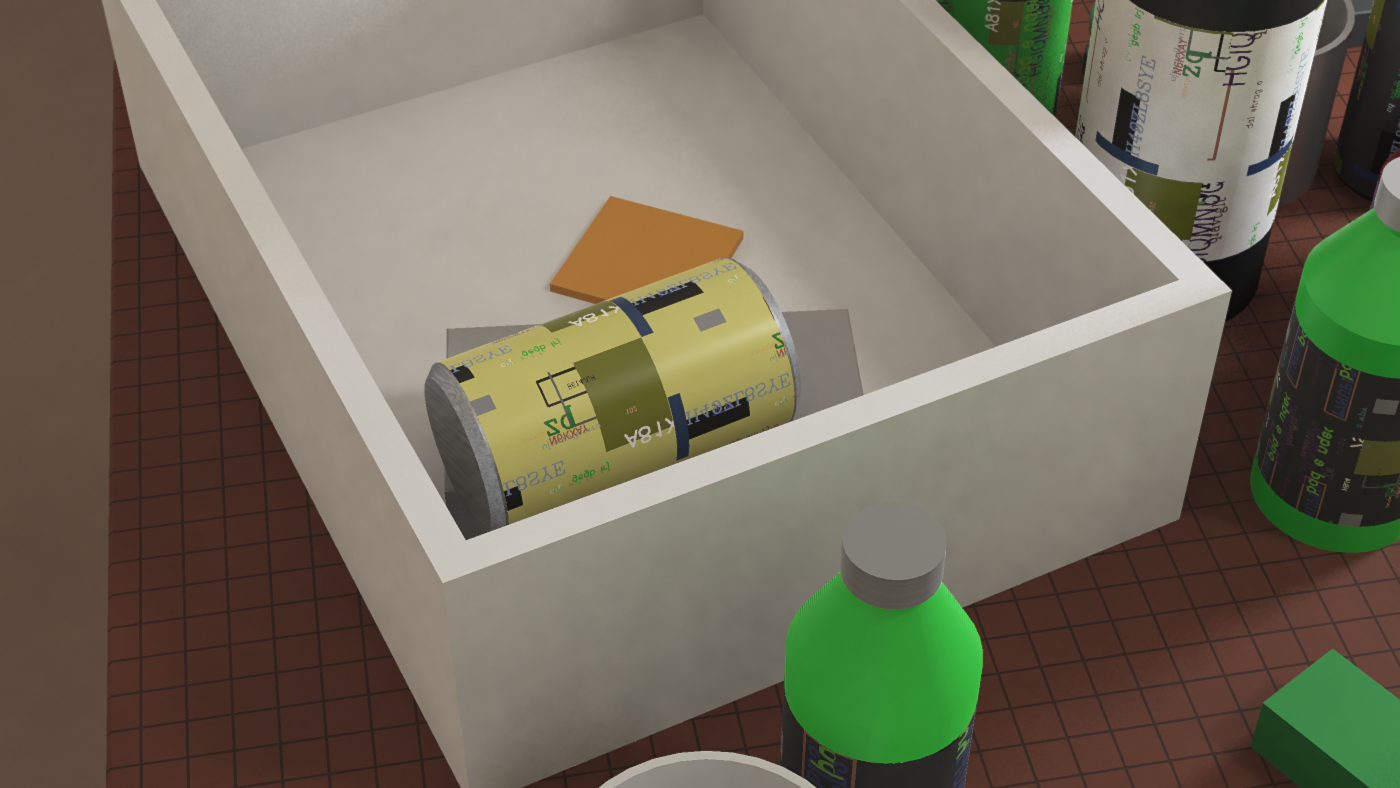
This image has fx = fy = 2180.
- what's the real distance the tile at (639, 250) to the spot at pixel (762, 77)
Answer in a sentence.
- The actual distance between the tile at (639, 250) and the spot at pixel (762, 77) is close to 14.2 centimetres.
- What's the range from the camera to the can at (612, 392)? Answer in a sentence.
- The estimated depth of the can at (612, 392) from the camera is 74.8 centimetres.
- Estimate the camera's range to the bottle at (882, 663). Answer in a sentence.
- The distance between the lens and the bottle at (882, 663) is 63.3 centimetres.
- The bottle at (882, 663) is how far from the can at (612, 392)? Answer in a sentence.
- The 3D distance between the can at (612, 392) and the bottle at (882, 663) comes to 16.2 centimetres.
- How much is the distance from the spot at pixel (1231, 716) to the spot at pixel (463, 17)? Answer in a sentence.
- A string stretched from the spot at pixel (1231, 716) to the spot at pixel (463, 17) would measure 48.6 centimetres.
